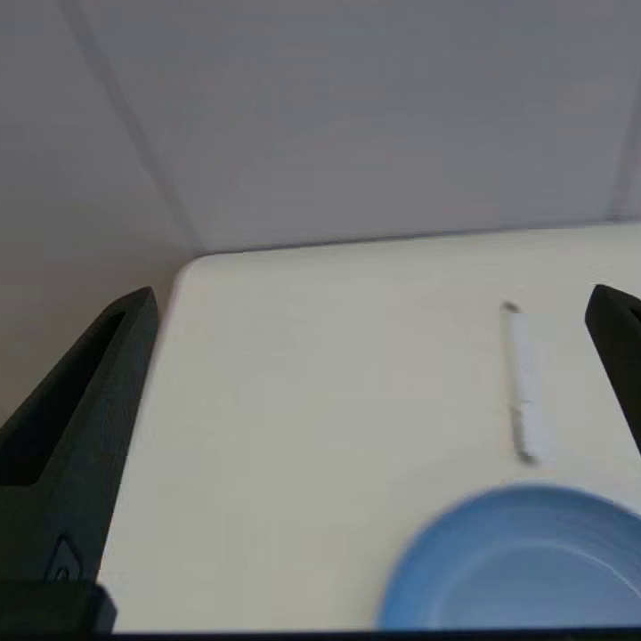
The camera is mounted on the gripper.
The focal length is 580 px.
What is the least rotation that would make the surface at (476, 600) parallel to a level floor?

4 degrees

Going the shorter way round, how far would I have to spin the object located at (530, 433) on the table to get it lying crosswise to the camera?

85 degrees

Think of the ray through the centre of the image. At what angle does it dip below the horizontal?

50 degrees

